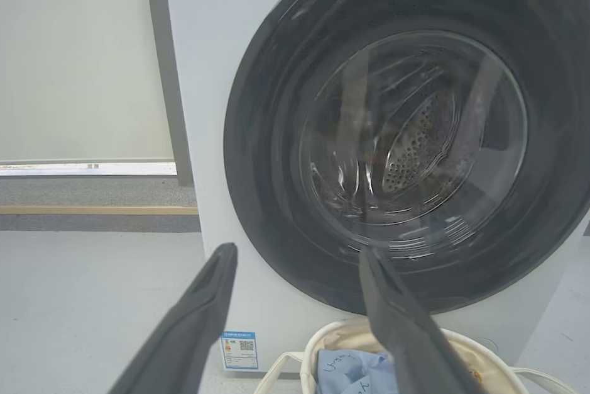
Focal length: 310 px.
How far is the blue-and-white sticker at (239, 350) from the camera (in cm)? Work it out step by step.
Real size ≈ 6.5 cm
Opposite edges: (222, 350), (256, 350)
Size in the image = 256 - 222 = 34 px
Distance from the camera = focal length * real size / size in the image = 310 * 6.5 / 34 = 59.3 cm
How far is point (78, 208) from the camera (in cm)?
123.2
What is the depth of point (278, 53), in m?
0.35
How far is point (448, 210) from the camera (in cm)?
48.7
